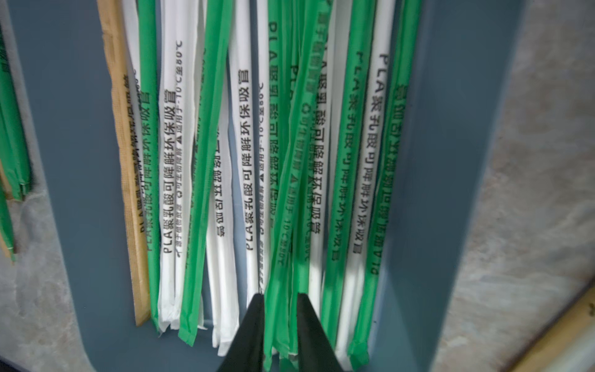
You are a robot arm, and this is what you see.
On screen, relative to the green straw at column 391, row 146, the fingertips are lower.
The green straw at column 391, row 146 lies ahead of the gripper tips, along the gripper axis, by 0.034 m.
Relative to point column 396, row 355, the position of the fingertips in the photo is higher.
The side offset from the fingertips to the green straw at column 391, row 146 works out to 0.048 m right.
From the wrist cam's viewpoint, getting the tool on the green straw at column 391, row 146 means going up.
